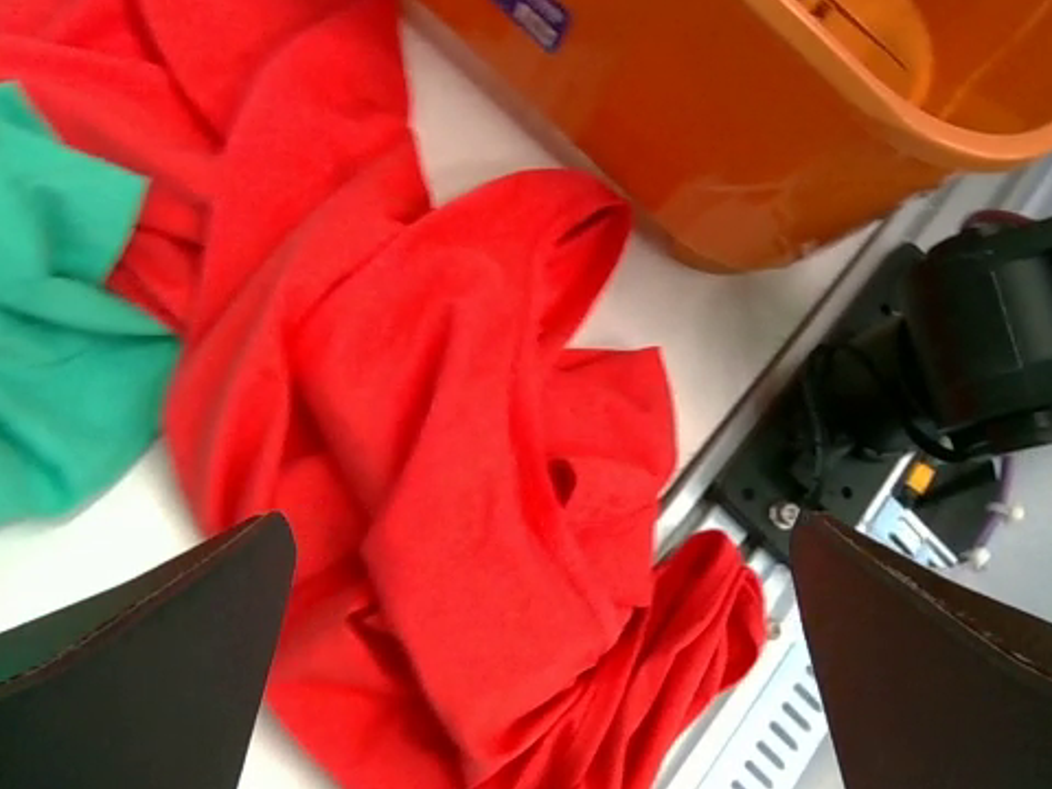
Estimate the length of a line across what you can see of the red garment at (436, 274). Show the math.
True size ≈ 21.4 cm
Endpoints: (176, 458), (577, 175)
Size in pixels = sqrt((577 - 176)^2 + (458 - 175)^2) = 491 px
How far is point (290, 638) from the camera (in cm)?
30.2
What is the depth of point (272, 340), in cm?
30.5
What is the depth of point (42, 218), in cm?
30.0
